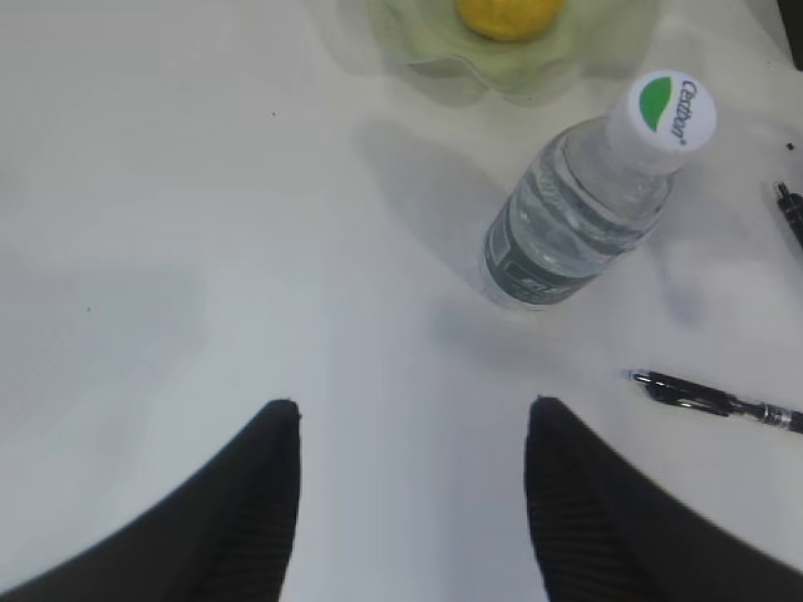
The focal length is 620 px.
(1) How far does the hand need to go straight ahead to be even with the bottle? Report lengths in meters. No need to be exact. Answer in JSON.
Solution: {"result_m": 0.13}
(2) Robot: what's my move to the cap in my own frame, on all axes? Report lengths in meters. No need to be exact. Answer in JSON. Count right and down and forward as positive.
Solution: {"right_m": 0.08, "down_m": -0.05, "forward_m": 0.10}
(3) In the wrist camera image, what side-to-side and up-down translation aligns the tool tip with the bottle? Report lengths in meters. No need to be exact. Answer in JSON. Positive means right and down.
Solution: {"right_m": 0.07, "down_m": -0.02}
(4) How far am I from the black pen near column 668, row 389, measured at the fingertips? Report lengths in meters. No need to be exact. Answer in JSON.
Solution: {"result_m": 0.28}
